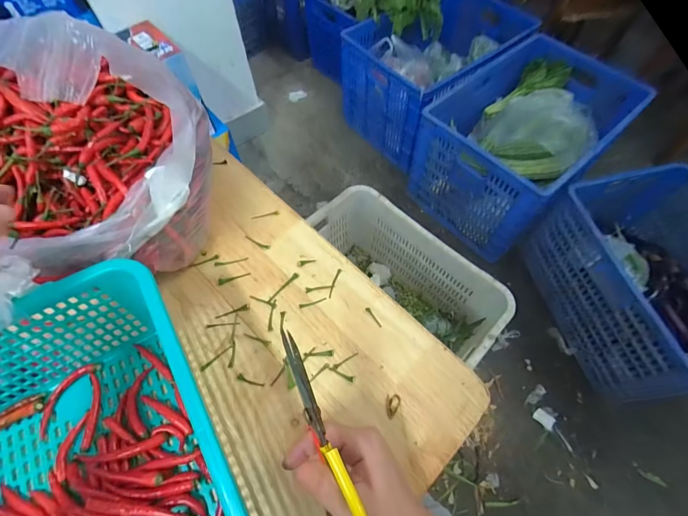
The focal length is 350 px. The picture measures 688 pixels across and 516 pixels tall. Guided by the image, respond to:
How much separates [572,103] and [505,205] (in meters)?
0.56

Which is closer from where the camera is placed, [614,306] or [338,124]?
[614,306]

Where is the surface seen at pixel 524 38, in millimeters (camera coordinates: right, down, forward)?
(702, -851, 1358)

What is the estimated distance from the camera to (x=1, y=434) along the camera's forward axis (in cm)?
37.1

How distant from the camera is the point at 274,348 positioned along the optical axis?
0.41 m

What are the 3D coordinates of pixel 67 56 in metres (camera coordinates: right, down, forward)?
(-0.313, -0.228, 0.396)

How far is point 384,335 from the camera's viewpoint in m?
0.42

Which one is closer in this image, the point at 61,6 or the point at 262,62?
the point at 61,6

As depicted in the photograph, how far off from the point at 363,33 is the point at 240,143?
69.1 centimetres

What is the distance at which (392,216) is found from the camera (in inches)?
43.28

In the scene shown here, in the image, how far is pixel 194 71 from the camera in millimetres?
1283

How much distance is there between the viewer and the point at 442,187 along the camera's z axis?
128.6 centimetres

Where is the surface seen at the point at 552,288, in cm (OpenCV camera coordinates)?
(72.2, 10.5, 120.9)

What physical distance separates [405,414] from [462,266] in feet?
2.31

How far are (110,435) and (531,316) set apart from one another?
1.23 m

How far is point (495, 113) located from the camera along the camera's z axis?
1.40 meters

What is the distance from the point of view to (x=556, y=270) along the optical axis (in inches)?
46.05

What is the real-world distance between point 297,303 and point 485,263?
3.716ft

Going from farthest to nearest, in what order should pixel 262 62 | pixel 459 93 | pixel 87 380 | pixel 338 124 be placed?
pixel 262 62, pixel 338 124, pixel 459 93, pixel 87 380

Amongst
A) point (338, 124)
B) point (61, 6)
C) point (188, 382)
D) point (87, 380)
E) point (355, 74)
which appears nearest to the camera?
point (188, 382)

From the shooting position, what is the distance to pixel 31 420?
378 millimetres

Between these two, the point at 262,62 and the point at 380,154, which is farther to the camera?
the point at 262,62

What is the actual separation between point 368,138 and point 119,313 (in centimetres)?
138.8
